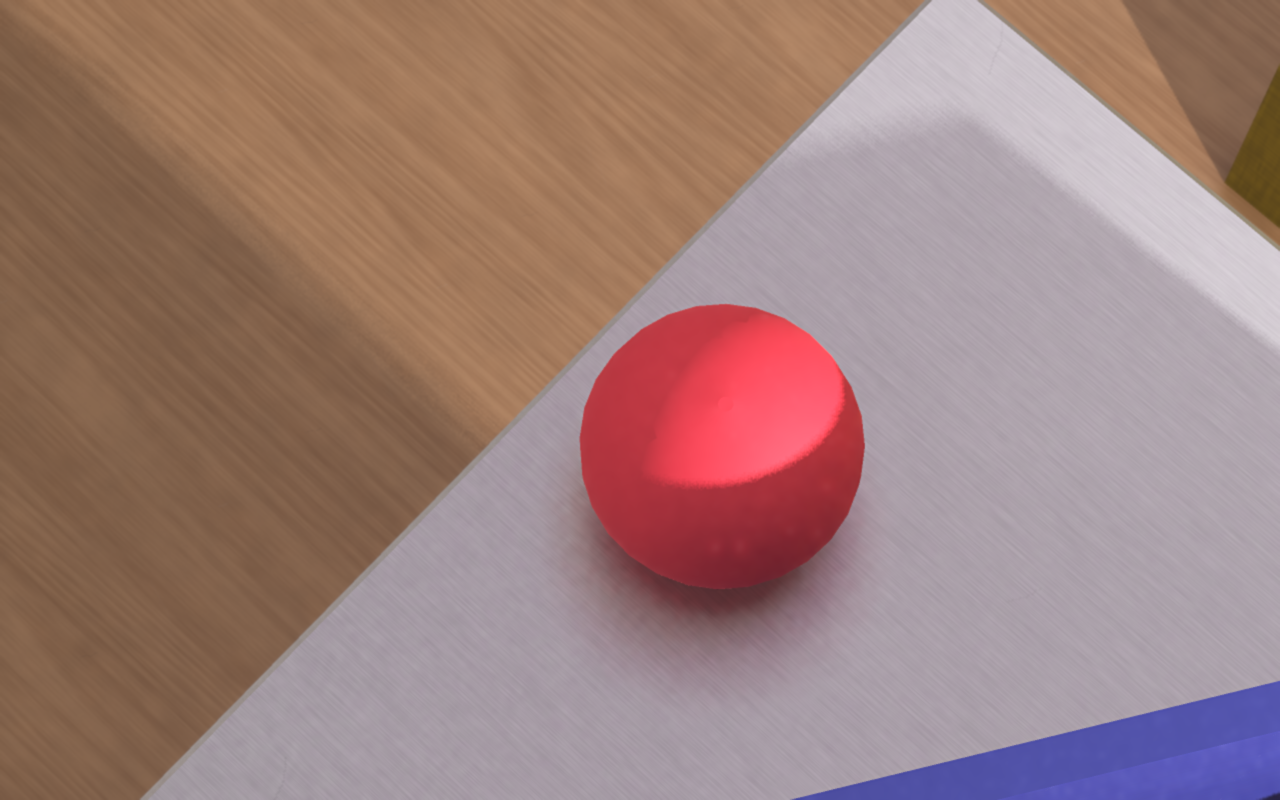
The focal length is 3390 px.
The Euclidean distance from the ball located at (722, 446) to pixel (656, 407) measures 1.9cm.
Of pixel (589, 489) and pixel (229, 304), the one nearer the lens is pixel (589, 489).
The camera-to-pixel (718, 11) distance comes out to 179.3cm.
